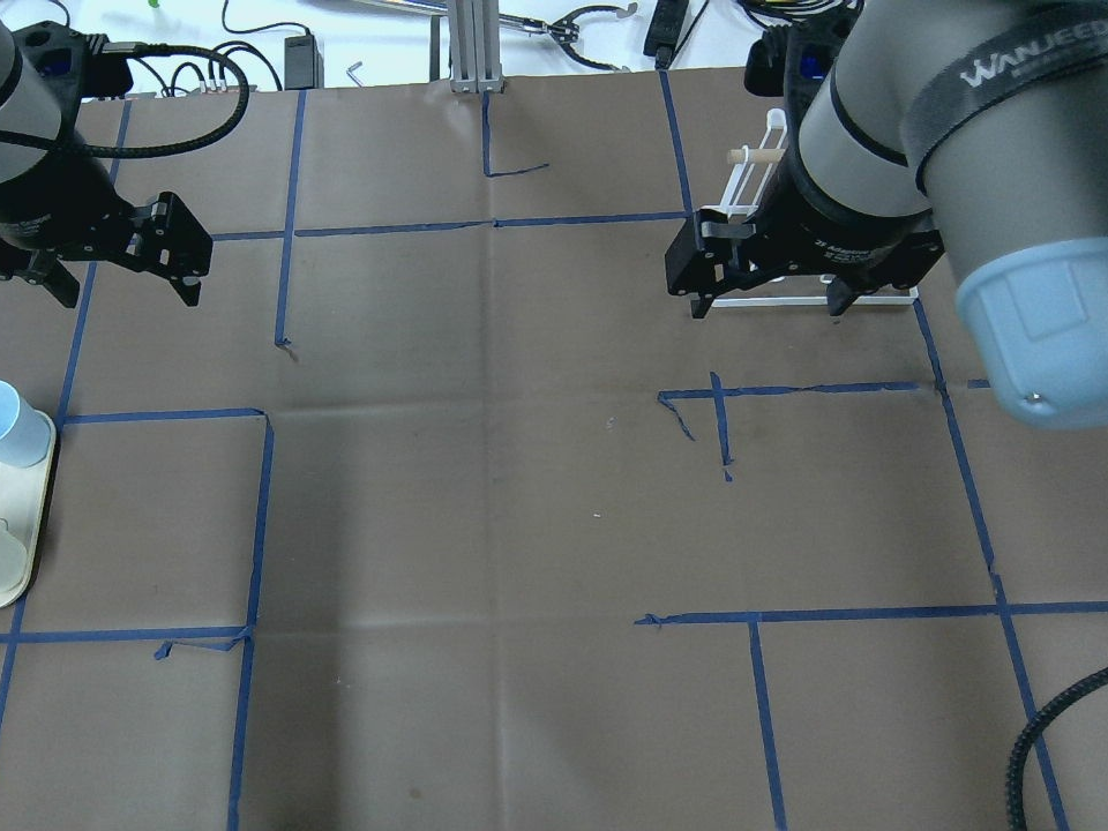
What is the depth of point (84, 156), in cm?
46.2
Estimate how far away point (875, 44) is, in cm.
30.5
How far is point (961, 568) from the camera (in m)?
0.784
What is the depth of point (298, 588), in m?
0.810
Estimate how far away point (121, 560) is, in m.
0.833
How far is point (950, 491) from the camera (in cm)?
81.9
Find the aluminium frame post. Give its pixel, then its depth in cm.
(477, 67), 103.2 cm
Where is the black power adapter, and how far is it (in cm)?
(304, 65), 120.3 cm
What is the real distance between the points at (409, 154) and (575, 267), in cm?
27.5
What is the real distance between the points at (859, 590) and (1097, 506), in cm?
26.3
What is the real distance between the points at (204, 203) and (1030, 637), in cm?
102.1
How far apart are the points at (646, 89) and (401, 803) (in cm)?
89.3
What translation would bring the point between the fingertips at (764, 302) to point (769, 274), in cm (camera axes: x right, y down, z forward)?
-2.6, -0.6, -8.0
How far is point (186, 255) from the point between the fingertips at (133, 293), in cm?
9.7
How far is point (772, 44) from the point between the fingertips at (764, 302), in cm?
17.7
